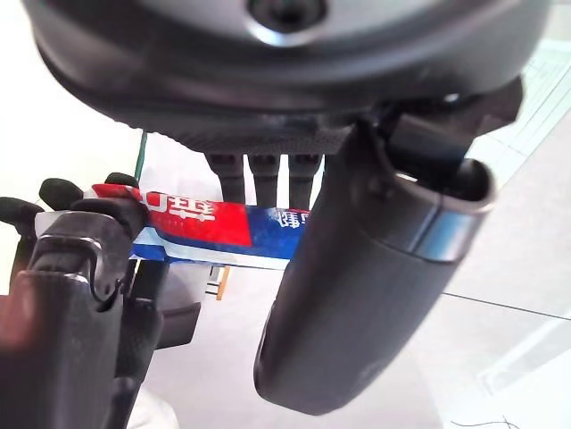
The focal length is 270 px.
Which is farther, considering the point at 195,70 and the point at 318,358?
the point at 318,358

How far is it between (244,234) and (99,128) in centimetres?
38.5

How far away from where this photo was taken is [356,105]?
2.09 inches

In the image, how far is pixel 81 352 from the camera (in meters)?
0.077

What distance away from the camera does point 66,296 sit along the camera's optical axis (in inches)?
2.90

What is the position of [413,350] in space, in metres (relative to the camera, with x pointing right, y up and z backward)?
(0.453, -0.459, -0.975)

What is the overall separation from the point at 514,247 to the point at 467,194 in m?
1.044

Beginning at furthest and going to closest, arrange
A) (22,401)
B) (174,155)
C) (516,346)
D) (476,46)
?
1. (516,346)
2. (174,155)
3. (22,401)
4. (476,46)

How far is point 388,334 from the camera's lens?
0.066 metres

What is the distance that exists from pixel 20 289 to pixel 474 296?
1117 millimetres

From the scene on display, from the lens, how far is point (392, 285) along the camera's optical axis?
5.9 centimetres

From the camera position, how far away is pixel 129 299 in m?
0.142

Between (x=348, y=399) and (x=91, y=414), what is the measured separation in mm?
82

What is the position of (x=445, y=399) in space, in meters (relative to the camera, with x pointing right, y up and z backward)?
(0.633, -0.704, -1.082)

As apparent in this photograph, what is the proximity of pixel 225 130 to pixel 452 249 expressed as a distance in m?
0.057

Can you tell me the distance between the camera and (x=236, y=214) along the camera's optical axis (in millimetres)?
126

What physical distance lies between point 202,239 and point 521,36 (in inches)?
4.77

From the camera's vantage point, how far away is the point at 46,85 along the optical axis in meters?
0.325

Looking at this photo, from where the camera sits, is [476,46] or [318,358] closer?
[476,46]

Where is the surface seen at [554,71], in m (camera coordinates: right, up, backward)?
(0.661, 0.376, -0.658)

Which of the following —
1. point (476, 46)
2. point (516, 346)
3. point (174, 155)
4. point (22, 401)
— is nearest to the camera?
point (476, 46)

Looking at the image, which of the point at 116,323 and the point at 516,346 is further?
the point at 516,346

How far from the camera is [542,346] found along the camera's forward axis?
968mm
